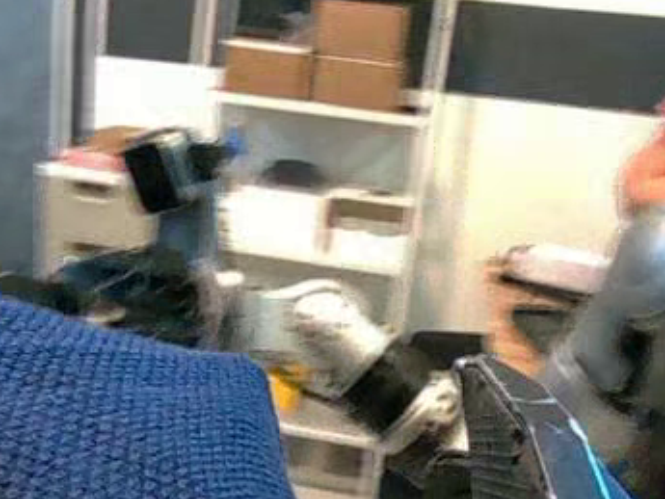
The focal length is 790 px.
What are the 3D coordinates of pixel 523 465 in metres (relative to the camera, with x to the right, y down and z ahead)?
(0.020, 0.023, 0.084)

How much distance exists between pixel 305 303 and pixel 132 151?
14.4 cm

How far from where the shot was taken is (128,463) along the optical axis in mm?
71

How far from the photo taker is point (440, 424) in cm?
49.1

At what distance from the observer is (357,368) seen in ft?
1.630

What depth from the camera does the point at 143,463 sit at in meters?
0.072

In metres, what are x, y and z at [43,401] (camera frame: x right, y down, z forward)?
(-0.028, 0.015, 0.072)

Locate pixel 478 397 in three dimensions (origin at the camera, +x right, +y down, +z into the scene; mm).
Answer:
(19, 20, 104)

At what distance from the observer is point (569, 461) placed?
8.1 centimetres

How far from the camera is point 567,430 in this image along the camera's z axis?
0.086 metres

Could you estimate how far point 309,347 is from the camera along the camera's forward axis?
49.4 centimetres

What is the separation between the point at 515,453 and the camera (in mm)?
88

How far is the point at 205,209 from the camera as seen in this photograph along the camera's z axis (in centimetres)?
44.6
